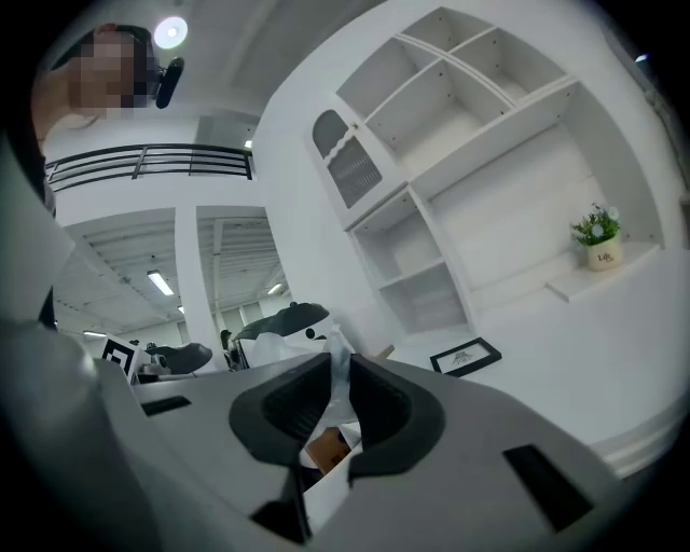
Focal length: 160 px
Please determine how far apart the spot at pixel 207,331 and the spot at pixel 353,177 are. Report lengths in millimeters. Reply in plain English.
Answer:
The spot at pixel 353,177 lies at a distance from the spot at pixel 207,331 of about 1467 mm.
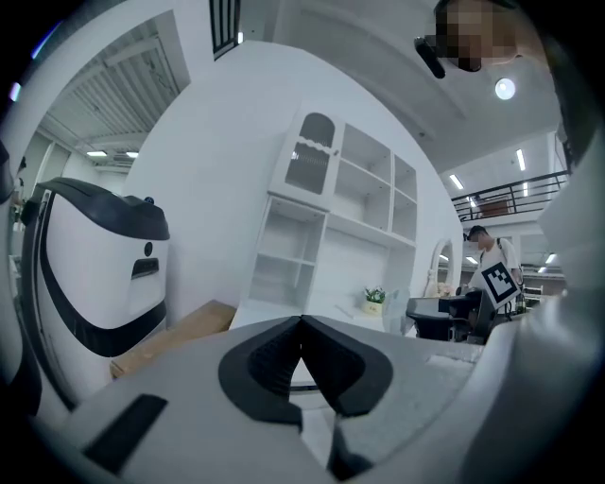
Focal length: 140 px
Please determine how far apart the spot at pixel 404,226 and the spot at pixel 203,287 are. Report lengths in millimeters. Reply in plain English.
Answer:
The spot at pixel 203,287 lies at a distance from the spot at pixel 404,226 of about 1421 mm.
